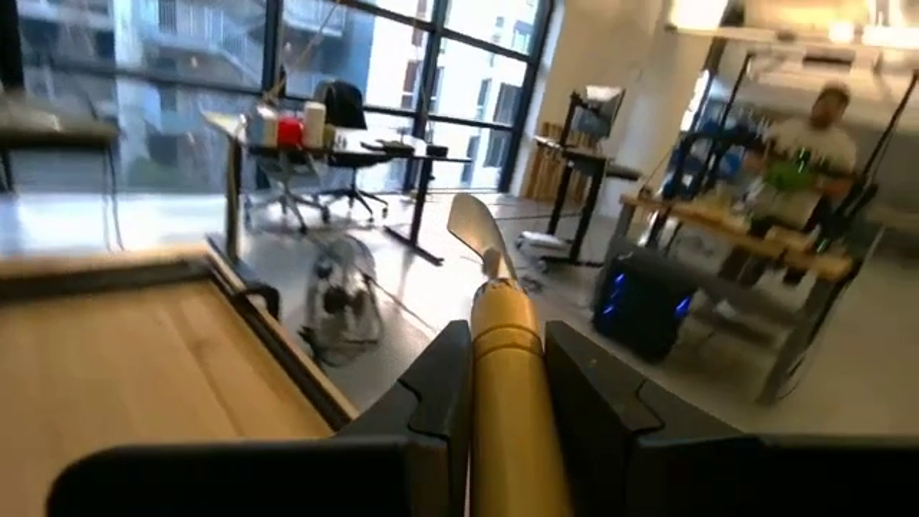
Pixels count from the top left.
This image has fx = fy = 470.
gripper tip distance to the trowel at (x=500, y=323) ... 0.011 meters
